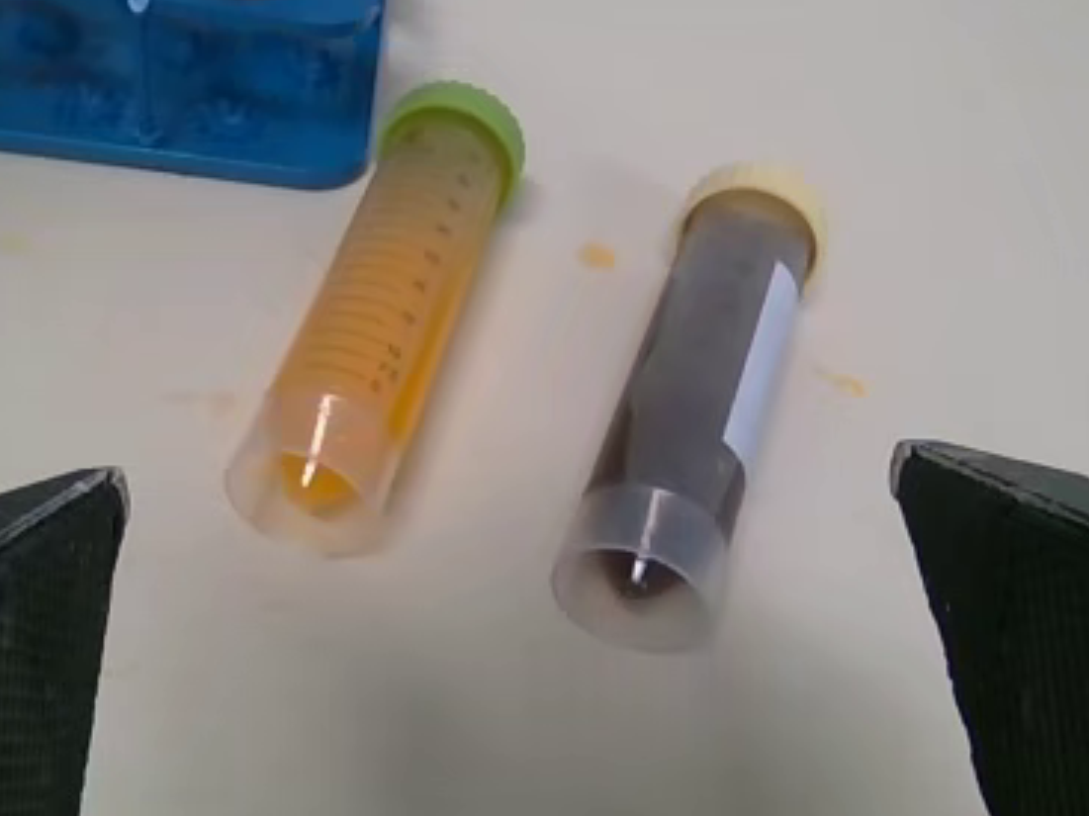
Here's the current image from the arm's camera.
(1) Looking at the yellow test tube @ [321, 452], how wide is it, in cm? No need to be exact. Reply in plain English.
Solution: My estimate is 3 cm.
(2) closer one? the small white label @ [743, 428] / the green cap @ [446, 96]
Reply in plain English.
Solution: It looks like the small white label is nearer.
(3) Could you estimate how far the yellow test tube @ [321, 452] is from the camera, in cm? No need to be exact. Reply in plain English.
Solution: Roughly 20 cm.
